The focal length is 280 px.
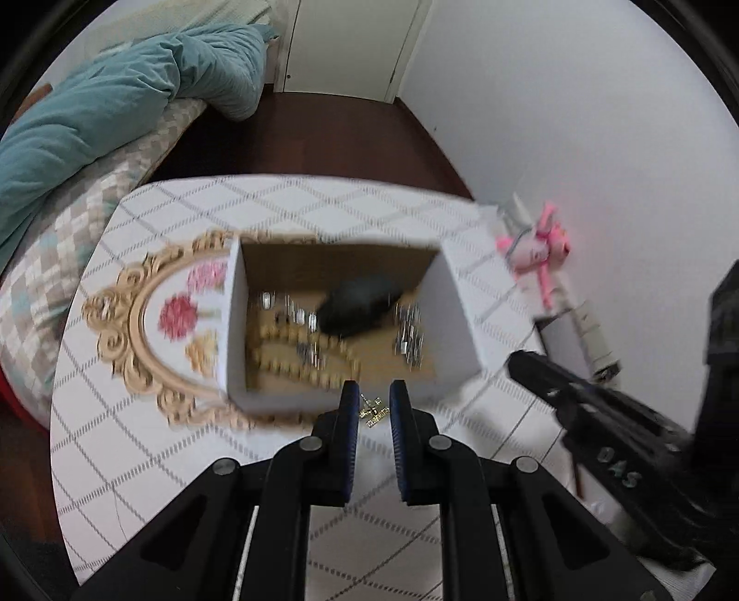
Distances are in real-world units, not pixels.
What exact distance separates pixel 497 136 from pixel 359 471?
1226 mm

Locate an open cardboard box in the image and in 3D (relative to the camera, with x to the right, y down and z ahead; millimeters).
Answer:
(456, 319), at (69, 4, 227)

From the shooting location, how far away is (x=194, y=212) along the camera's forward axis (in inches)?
11.08

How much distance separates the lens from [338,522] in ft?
0.575

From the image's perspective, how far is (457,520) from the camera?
46 mm

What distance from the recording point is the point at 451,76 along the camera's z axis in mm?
1094

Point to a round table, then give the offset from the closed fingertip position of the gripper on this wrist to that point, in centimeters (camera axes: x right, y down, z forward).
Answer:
(151,466), offset (-17.7, 8.8, 2.1)

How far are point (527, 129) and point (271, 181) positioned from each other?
0.949m

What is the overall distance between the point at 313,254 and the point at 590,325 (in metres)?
0.801

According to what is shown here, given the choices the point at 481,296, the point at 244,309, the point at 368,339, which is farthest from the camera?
the point at 481,296

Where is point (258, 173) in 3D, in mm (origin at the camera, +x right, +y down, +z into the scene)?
(-469, -585, 1004)

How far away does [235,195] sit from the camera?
31.0cm

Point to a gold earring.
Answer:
(372, 412)

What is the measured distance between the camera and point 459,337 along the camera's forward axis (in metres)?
0.222

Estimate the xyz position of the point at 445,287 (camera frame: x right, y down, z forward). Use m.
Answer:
(0.064, -0.023, 0.242)

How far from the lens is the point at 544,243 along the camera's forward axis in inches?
27.85

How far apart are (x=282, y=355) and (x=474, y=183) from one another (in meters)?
1.213

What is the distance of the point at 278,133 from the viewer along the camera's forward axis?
119.6 cm

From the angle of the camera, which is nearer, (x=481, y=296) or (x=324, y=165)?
(x=481, y=296)

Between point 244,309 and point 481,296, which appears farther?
point 481,296
